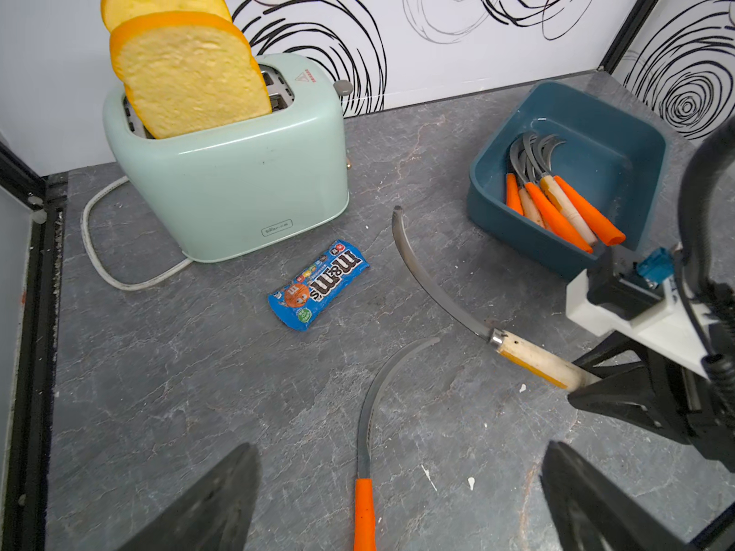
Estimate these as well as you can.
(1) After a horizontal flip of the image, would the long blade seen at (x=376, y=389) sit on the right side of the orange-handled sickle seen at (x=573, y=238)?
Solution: yes
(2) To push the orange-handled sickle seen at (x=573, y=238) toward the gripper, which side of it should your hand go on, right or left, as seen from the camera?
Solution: right
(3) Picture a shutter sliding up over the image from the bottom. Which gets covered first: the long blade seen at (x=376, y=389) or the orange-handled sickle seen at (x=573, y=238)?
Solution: the long blade
